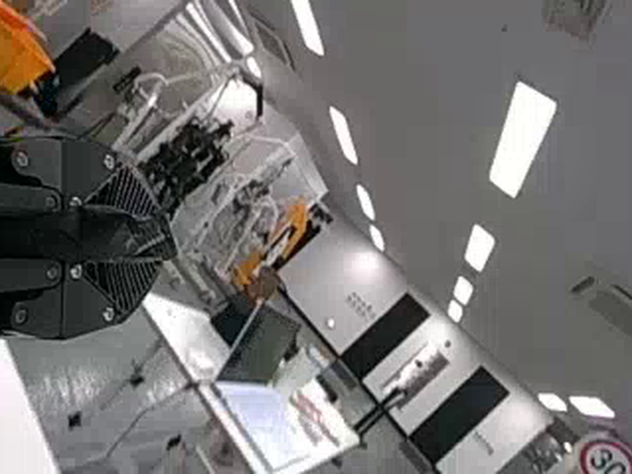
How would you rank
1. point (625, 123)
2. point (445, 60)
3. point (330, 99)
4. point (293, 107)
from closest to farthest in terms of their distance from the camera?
point (625, 123) < point (445, 60) < point (330, 99) < point (293, 107)

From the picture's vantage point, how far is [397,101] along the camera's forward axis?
407.6 centimetres

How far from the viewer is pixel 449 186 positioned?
456.5 cm

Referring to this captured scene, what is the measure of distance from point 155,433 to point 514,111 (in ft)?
9.05

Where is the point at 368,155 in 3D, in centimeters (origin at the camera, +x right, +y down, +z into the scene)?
(69.2, -110.2, 580.0)

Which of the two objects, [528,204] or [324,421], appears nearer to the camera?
[324,421]

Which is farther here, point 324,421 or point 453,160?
point 453,160

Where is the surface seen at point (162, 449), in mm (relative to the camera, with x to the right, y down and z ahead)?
(-735, 1019, 2015)

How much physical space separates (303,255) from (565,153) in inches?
248.46

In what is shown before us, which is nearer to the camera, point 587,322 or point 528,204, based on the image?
point 528,204

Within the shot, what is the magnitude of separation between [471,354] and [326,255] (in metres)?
3.45

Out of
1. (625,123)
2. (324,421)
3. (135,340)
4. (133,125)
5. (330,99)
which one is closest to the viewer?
(324,421)

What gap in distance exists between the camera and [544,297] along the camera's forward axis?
472.9 cm

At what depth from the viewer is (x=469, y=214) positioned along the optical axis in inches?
184.86

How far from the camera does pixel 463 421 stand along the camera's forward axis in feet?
27.61

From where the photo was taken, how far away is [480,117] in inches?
126.90

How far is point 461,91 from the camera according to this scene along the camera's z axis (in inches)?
124.93

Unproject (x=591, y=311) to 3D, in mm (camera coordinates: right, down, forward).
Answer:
(2468, 666, 3956)

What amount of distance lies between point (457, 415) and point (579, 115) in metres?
7.38

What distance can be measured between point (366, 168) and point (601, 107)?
4.08 meters

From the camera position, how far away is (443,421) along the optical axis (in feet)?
27.60

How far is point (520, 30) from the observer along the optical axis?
2337mm

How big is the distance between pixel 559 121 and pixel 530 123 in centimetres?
15.7
